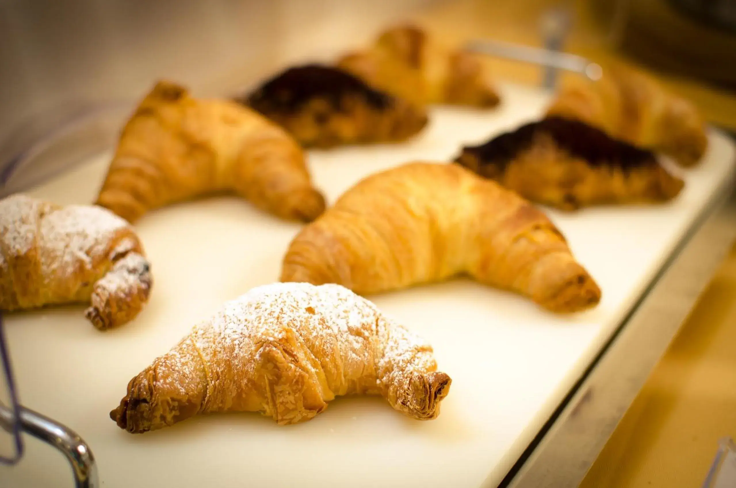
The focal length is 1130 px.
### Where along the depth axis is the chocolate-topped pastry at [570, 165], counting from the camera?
65.4 centimetres

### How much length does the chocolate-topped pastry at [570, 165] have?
13.0 centimetres

